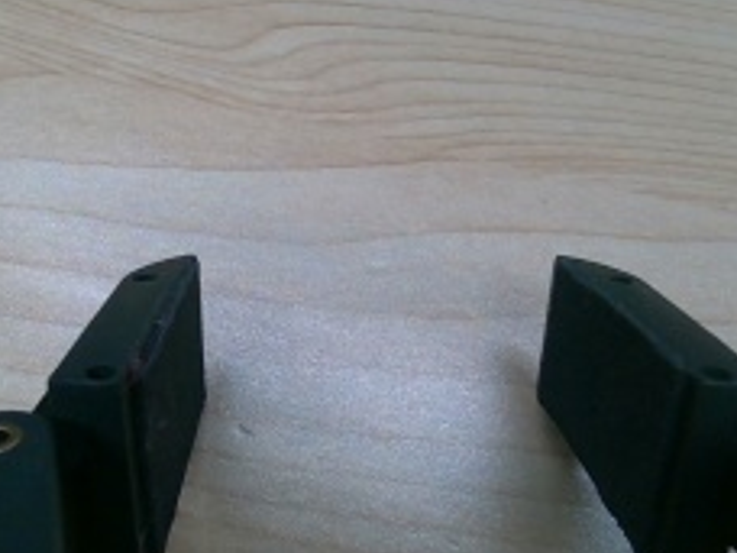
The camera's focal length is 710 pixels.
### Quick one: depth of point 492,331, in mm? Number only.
115

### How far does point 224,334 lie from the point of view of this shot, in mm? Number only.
111

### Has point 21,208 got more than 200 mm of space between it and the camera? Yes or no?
no

